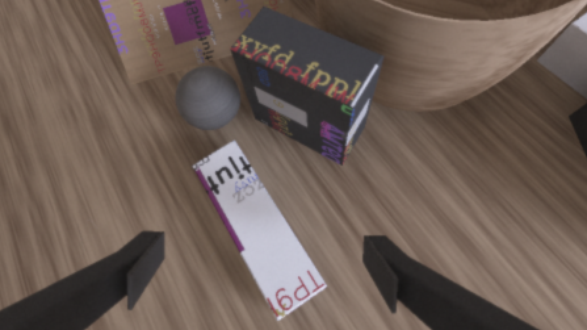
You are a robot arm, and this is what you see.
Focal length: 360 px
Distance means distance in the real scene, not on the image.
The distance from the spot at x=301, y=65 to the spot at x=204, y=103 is 7.0 centimeters.
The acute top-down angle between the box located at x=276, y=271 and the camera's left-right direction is 57 degrees.
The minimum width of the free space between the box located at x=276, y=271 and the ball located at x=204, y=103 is 1.8 centimeters.
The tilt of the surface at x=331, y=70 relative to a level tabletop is 0 degrees.
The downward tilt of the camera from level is 70 degrees.
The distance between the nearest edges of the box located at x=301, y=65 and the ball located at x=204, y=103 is 0.7 centimeters.
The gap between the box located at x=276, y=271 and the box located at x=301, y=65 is 2.5 centimeters.
